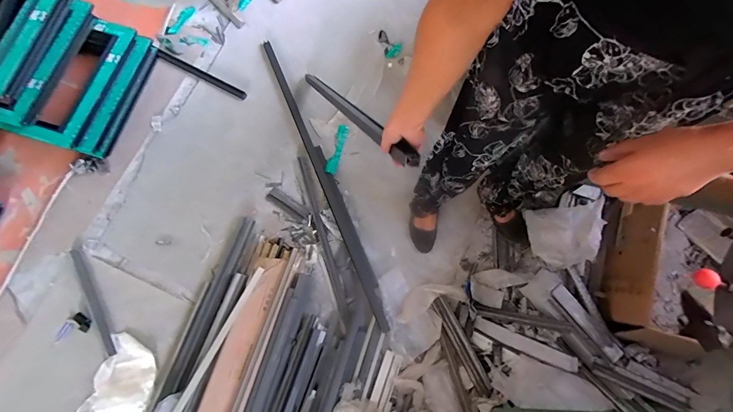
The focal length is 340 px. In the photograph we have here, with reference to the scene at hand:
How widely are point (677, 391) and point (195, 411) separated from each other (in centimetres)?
149.4

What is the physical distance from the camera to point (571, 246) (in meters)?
1.11

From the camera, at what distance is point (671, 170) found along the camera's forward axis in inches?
15.17

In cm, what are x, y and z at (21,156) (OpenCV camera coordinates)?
(-136.2, -19.5, 133.8)

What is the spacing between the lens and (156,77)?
139.0 cm

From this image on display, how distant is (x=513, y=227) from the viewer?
1219 millimetres

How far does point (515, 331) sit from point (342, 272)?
60.8cm

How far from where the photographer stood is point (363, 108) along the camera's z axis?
138.8 cm

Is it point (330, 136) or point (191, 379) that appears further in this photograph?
point (330, 136)

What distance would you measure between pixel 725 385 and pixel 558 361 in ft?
1.68

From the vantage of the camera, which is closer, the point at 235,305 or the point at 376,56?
the point at 235,305

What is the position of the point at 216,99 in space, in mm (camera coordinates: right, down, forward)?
(-626, -445, 1415)

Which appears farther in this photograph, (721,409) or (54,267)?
(54,267)

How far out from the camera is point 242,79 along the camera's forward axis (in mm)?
1435

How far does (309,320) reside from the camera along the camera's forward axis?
113.2 cm

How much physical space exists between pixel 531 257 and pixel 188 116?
143.7 centimetres

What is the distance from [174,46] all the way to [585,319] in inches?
73.81

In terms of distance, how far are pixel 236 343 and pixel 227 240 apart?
35.6 cm

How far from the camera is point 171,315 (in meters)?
1.18

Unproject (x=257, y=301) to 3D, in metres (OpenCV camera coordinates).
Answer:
(-0.358, 0.315, 1.119)

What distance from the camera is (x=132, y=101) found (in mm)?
1316
